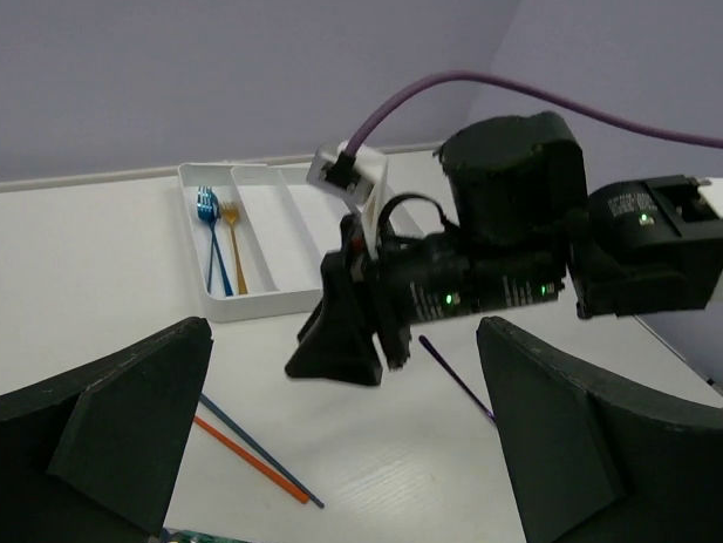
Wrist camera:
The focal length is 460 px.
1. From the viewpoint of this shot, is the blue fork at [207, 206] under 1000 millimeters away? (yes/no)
yes
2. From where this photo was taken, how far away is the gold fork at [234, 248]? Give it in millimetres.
roughly 620 millimeters
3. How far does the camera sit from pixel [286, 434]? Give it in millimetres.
roughly 465 millimeters
